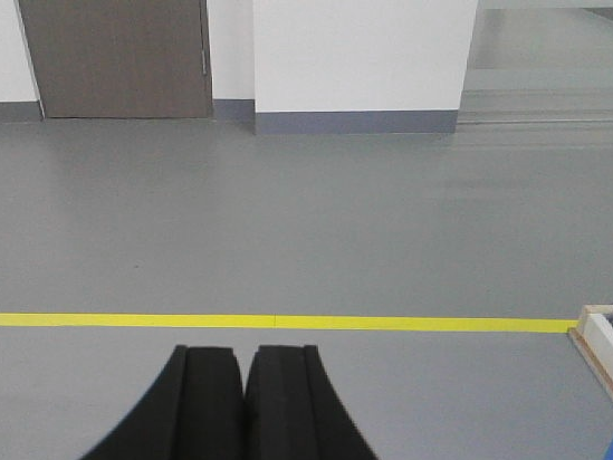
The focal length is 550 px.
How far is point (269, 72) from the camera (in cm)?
255.2
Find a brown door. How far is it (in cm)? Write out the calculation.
Location: (117, 56)
Edges: (31, 59), (209, 59)
Apparent size = 209 - 31 = 178 px
Real size ≈ 90.5 cm
Distance = focal length * real size / apparent size = 550 * 90.5 / 178 = 279.6 cm
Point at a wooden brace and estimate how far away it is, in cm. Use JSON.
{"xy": [599, 347], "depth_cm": 130.3}
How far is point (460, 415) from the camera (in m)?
1.203
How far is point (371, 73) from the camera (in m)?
2.527
